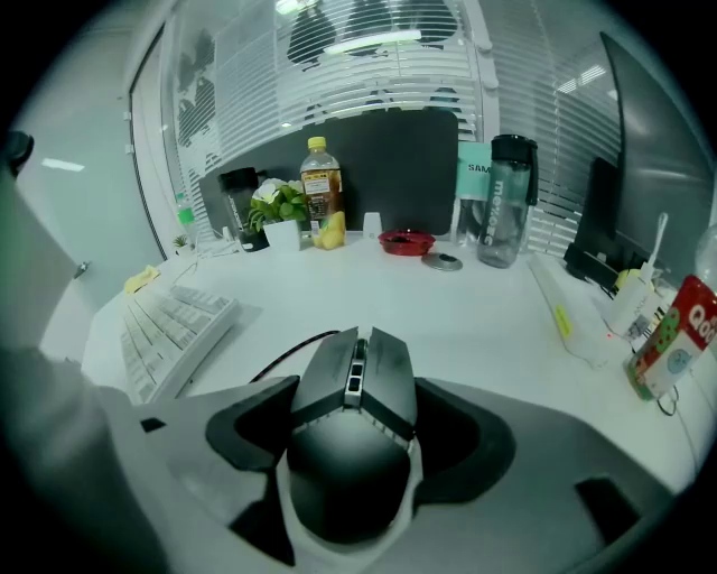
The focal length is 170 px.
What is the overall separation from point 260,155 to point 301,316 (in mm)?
440

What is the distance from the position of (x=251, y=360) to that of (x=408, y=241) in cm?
30.2

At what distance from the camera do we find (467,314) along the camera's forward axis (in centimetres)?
15.9

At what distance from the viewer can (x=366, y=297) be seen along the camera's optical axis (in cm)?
19.4

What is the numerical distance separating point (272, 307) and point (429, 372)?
0.177 meters

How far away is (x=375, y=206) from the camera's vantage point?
0.330 metres

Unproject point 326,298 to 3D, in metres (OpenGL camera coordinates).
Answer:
(-0.039, -0.009, -0.196)

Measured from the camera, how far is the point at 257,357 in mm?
131

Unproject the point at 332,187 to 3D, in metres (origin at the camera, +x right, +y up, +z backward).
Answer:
(-0.048, 0.180, -0.265)

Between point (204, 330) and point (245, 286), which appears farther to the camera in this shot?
point (245, 286)

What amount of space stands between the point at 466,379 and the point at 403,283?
0.442 ft

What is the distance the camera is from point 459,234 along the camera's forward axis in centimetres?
29.3

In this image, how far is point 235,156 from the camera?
336 mm

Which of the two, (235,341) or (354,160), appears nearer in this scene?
(235,341)

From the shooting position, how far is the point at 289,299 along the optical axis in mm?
199

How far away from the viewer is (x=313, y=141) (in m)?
0.231

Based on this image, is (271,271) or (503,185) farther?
(271,271)
